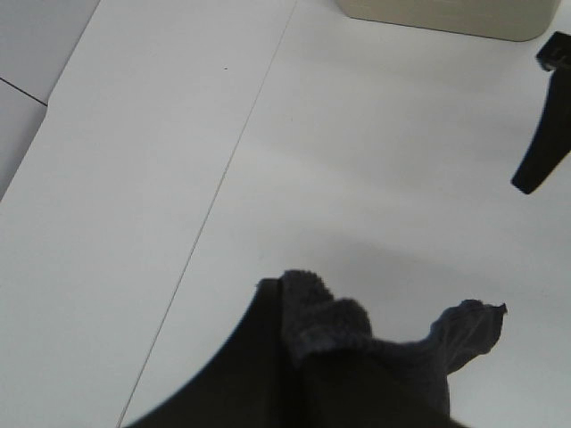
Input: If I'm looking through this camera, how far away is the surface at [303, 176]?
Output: 0.668 metres.
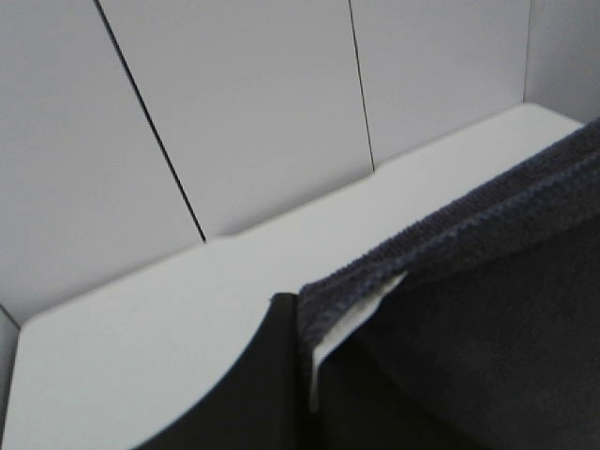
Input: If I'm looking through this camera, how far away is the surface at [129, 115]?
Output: 0.707 metres.
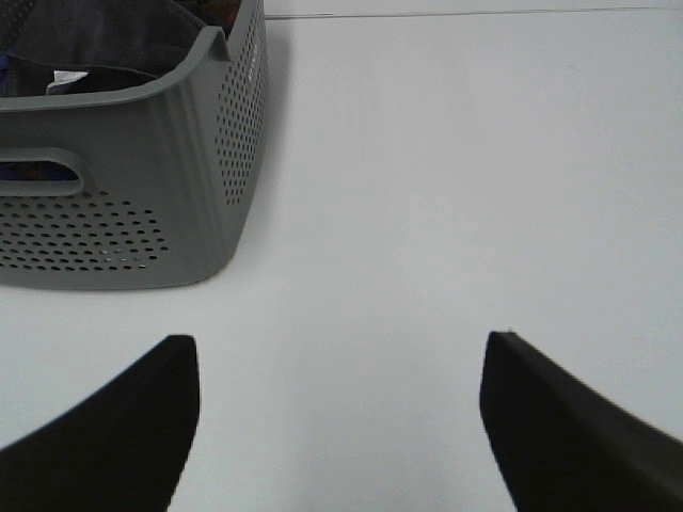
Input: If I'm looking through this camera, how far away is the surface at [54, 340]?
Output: 0.397 metres.
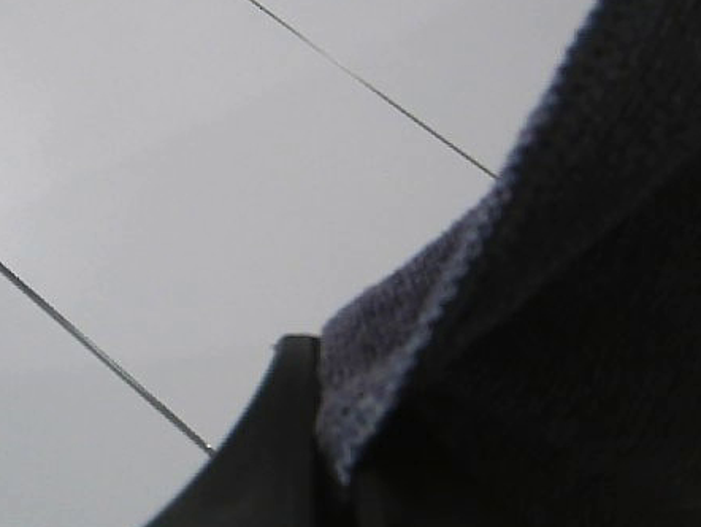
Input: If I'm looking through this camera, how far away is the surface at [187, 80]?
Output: 0.785 metres.
